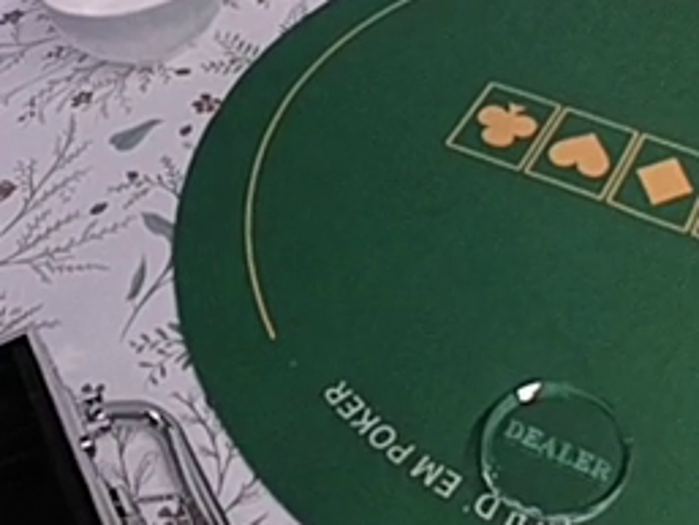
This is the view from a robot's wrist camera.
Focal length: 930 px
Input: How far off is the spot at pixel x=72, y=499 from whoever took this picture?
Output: 12.8 inches.
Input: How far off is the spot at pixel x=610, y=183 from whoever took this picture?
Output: 17.7 inches.
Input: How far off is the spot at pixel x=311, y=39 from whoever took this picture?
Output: 21.6 inches.
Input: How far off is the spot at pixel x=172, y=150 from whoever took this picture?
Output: 19.6 inches.
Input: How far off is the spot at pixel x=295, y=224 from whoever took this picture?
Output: 17.8 inches.
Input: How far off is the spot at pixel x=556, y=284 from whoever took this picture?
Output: 16.3 inches.
